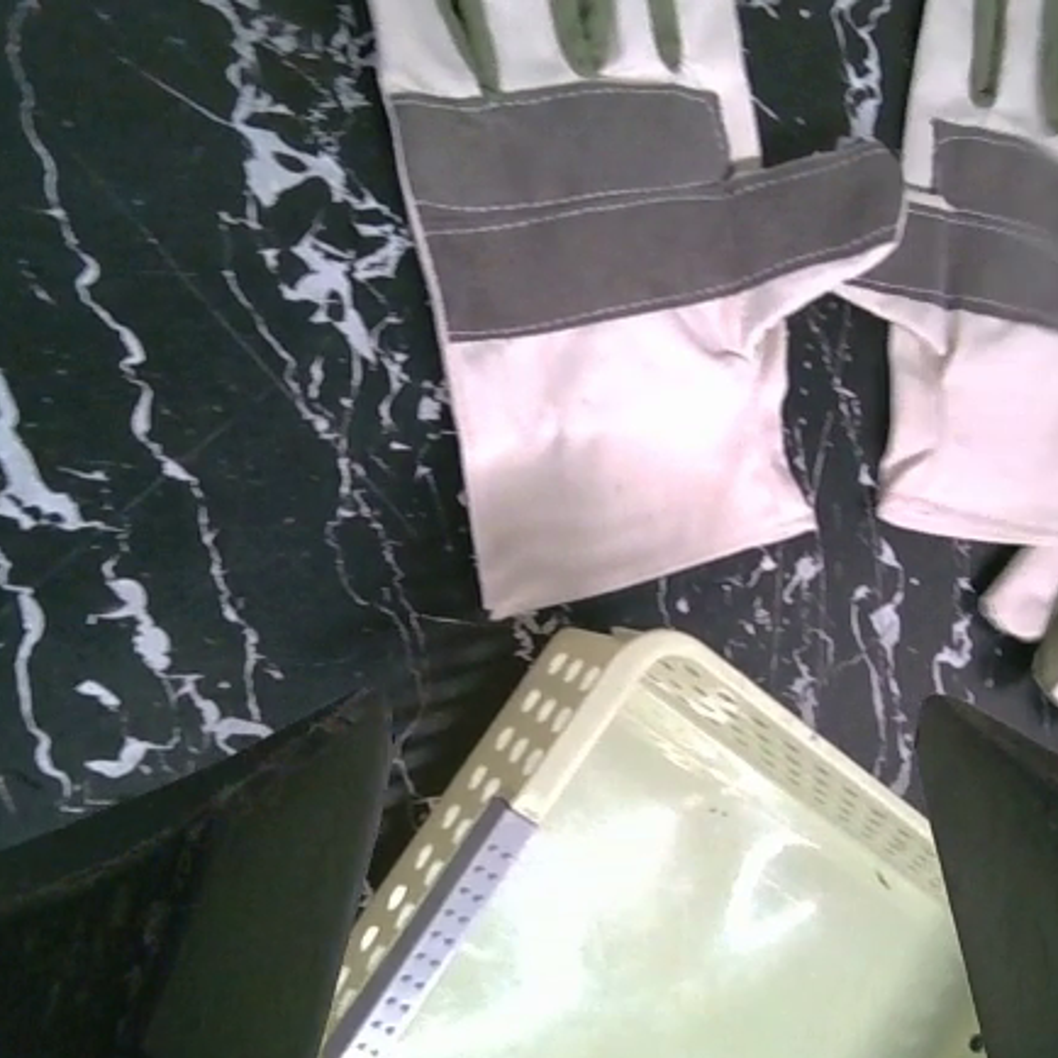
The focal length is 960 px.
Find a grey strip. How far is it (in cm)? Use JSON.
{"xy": [532, 269], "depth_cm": 30.7}
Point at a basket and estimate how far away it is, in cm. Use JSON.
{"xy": [656, 944], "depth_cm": 36.4}
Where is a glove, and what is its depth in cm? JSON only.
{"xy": [617, 266], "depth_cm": 31.6}
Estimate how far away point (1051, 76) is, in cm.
39.4
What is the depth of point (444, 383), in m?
0.311
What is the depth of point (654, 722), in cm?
35.2
